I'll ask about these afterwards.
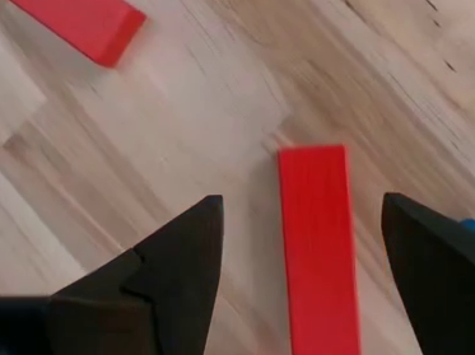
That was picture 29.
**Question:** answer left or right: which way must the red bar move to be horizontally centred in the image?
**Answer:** Left.

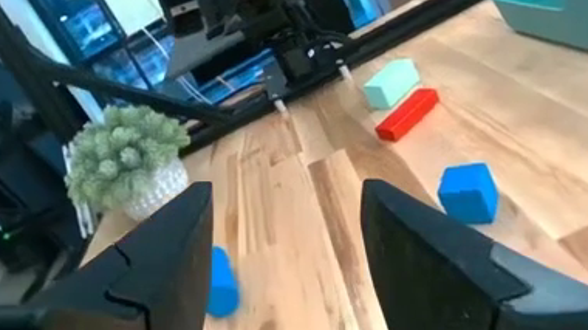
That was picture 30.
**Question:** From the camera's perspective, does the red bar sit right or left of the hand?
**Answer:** Right.

